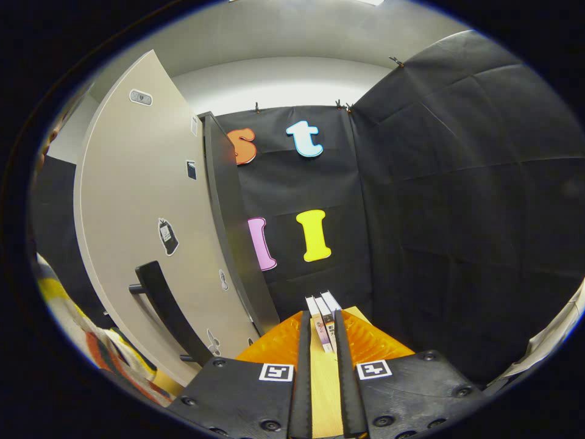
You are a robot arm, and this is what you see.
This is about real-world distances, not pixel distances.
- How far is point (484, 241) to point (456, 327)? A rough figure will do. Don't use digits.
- forty-four centimetres
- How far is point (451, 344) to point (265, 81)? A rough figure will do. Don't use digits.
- two hundred fourteen centimetres
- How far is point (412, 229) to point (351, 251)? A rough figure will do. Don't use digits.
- forty-two centimetres
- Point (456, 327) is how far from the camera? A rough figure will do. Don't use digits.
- forty-seven centimetres
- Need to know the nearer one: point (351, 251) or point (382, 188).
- point (382, 188)
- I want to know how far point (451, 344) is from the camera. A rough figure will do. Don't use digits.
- forty-six centimetres
